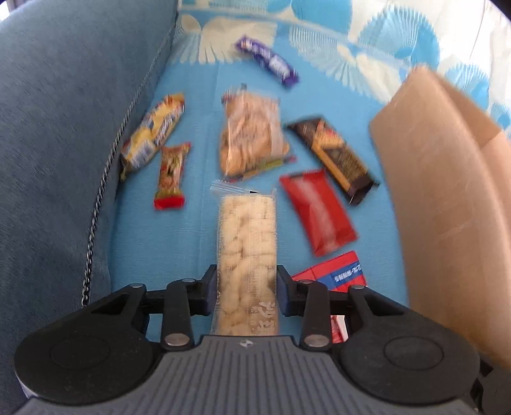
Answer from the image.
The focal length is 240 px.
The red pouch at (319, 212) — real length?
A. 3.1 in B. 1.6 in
A
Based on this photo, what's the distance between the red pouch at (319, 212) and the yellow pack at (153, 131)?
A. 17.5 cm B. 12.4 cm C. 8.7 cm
A
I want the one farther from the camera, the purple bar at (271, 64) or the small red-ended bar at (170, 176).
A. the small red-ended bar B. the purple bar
B
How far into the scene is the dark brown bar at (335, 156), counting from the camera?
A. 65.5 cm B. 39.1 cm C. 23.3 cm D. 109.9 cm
C
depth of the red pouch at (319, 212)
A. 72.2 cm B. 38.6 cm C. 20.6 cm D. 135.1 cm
C
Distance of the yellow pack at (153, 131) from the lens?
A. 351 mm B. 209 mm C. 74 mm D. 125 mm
B
